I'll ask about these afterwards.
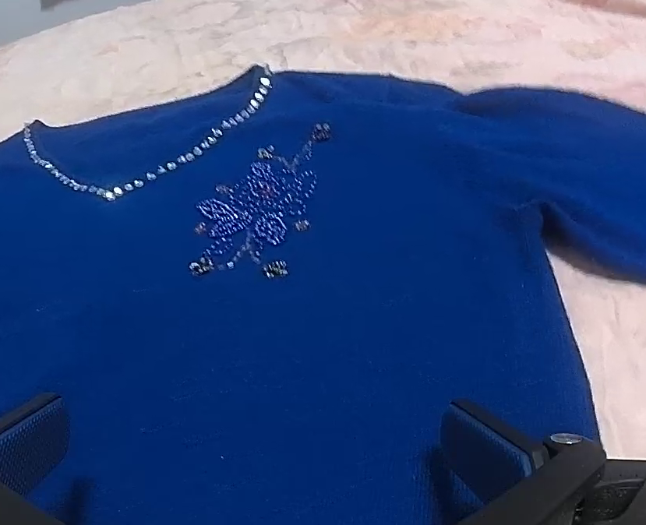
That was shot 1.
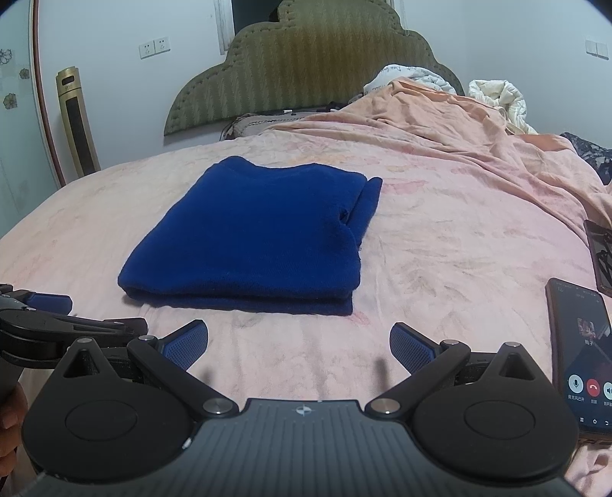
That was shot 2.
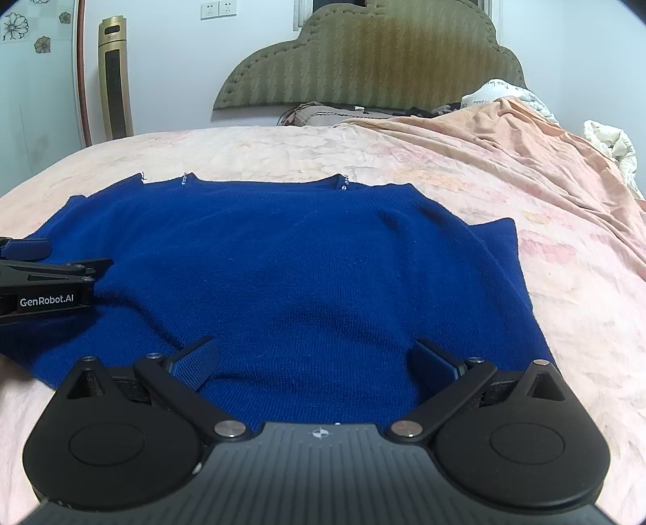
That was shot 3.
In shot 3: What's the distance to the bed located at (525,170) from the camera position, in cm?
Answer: Around 38.1 cm.
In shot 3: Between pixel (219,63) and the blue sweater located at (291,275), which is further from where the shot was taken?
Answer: Pixel (219,63).
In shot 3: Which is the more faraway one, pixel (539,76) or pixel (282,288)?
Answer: Farther: pixel (539,76)
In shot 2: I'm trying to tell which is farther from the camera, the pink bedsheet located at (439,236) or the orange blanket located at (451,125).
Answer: The orange blanket is further.
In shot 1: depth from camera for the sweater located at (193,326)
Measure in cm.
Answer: I'd estimate 22.3 cm.
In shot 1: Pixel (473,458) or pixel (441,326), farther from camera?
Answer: pixel (441,326)
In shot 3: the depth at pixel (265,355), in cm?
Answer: Pixel (265,355) sits about 13.3 cm away.
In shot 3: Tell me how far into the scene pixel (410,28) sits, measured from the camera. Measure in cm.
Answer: 108.0 cm from the camera.
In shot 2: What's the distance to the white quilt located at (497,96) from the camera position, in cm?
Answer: Roughly 60.1 cm from the viewpoint.
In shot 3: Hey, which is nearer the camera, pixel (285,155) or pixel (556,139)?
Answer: Pixel (285,155) sits closer.
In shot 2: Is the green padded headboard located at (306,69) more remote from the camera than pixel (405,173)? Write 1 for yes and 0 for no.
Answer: 1
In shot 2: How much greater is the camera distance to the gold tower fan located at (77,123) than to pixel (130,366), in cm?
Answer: Around 86.4 cm deeper.
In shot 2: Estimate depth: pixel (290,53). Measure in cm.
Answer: That's 128.7 cm.
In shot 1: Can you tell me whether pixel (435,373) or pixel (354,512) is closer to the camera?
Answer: Pixel (354,512), it seems.
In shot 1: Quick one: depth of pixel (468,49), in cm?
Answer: The camera is 38.5 cm from pixel (468,49).
